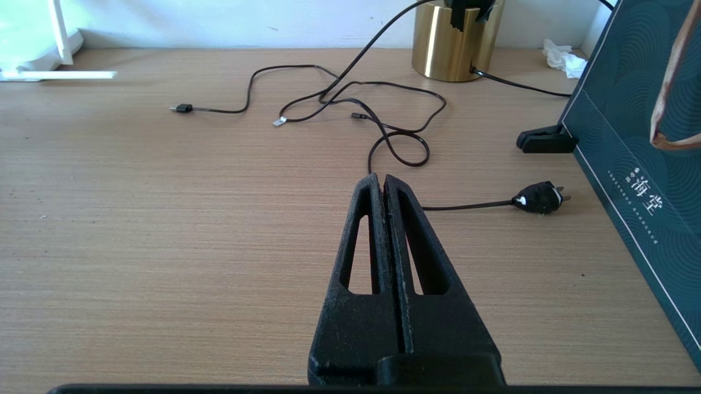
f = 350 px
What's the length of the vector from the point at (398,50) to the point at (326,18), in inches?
5.1 inches or so.

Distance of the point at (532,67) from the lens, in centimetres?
Approximately 54.4 centimetres.

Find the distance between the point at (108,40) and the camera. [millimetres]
The depth is 603 millimetres.

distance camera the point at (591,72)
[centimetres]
Close to 37.9 centimetres.

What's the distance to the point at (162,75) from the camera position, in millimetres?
I'd say 546 millimetres.

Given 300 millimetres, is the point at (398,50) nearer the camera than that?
no

